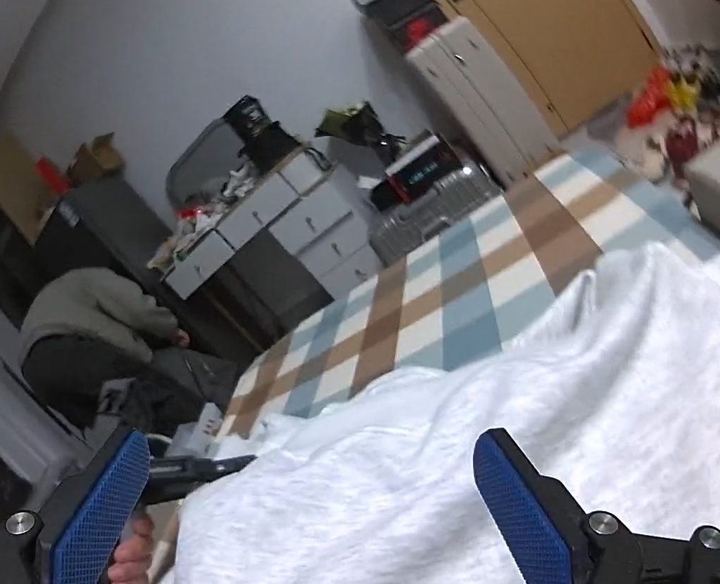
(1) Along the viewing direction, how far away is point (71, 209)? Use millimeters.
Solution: 1634 millimeters.
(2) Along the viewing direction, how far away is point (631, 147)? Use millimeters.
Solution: 1194 millimeters.
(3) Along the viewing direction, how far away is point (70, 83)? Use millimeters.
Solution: 1768 millimeters.
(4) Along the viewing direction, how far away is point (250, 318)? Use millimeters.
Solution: 1948 millimeters.
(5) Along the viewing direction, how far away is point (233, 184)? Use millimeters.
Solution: 1673 millimeters.
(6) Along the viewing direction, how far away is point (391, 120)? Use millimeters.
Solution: 1769 millimeters.
